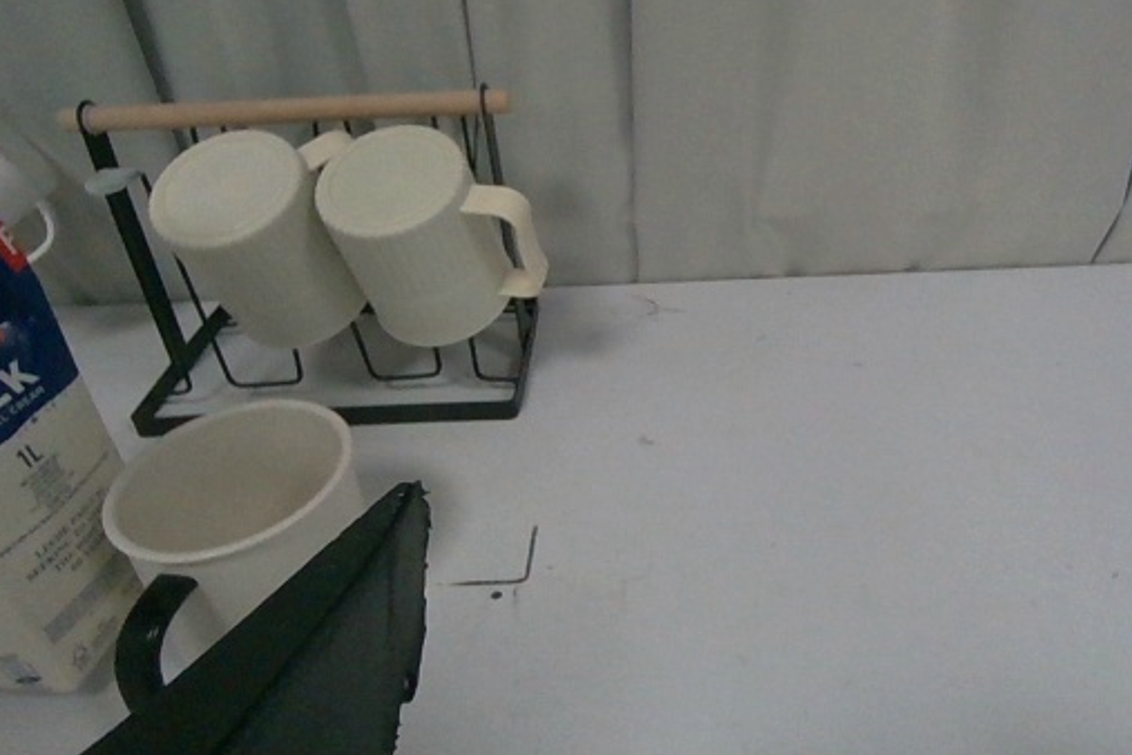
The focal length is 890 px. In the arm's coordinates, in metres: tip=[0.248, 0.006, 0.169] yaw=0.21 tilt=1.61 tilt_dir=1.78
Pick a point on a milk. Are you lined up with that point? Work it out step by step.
Milk: pixel (23, 481)
Going straight down, the gripper lands: below the image
Error right in the image ≈ -0.255 m
Error up in the image ≈ 0.173 m
Image right, in the arm's axes = (cos(yaw), sin(yaw)) = (cos(0.21), sin(0.21)) = (0.978, 0.208)
Image up, in the arm's axes = (-sin(yaw), cos(yaw)) = (-0.208, 0.978)
Move = error right · image right + error up · image up = -0.255 · (0.978, 0.208) + 0.173 · (-0.208, 0.978) = (-0.285, 0.116) m
Target = tip + move = (0.248, 0.006) + (-0.285, 0.116) = (-0.037, 0.122) m
Distance to move = √((-0.285)² + 0.116²) = 0.308 m
Lined up (within 0.02 m)? 0.308 ≥ 0.02, so no
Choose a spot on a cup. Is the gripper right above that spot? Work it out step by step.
Cup: pixel (215, 512)
Going straight down, the gripper lands: below the image
Error right in the image ≈ -0.227 m
Error up in the image ≈ 0.226 m
Image right, in the arm's axes = (cos(yaw), sin(yaw)) = (cos(0.21), sin(0.21)) = (0.978, 0.208)
Image up, in the arm's axes = (-sin(yaw), cos(yaw)) = (-0.208, 0.978)
Move = error right · image right + error up · image up = -0.227 · (0.978, 0.208) + 0.226 · (-0.208, 0.978) = (-0.269, 0.174) m
Target = tip + move = (0.248, 0.006) + (-0.269, 0.174) = (-0.021, 0.180) m
Distance to move = √((-0.269)² + 0.174²) = 0.320 m
Lined up (within 0.02 m)? 0.320 ≥ 0.02, so no
